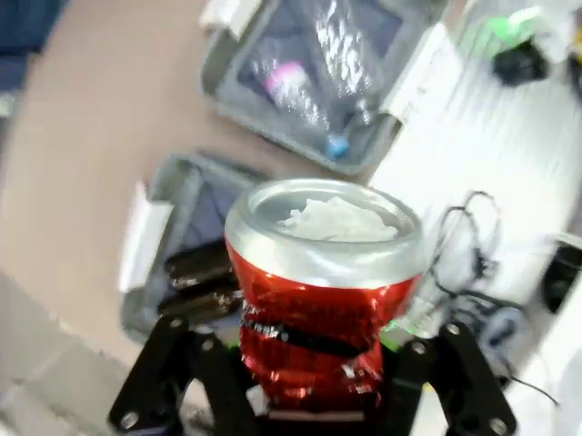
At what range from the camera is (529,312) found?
0.633 m

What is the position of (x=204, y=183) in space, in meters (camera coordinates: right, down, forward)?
(-0.121, -0.056, 0.447)

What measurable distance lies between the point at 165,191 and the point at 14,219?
0.378 m

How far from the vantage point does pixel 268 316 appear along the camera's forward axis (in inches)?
4.19

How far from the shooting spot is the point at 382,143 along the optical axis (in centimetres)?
35.3

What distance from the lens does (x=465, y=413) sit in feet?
0.255

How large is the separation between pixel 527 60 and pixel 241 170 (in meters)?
0.568

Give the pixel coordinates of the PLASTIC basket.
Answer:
(274,81)

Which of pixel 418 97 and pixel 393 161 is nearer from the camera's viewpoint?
pixel 418 97

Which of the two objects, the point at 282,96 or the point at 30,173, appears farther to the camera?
the point at 30,173

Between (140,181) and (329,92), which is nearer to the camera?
(329,92)

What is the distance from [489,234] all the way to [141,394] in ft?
2.229

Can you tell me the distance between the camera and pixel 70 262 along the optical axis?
19.07 inches

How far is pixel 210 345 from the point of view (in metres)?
0.109

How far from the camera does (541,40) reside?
457 millimetres

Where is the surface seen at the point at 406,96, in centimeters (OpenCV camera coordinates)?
(12.8, -14.1, 33.6)

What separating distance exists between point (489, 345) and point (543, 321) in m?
0.182

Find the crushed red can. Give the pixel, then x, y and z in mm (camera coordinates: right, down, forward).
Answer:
[318,290], at (9, 21, 101)

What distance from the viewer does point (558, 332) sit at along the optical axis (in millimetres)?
502
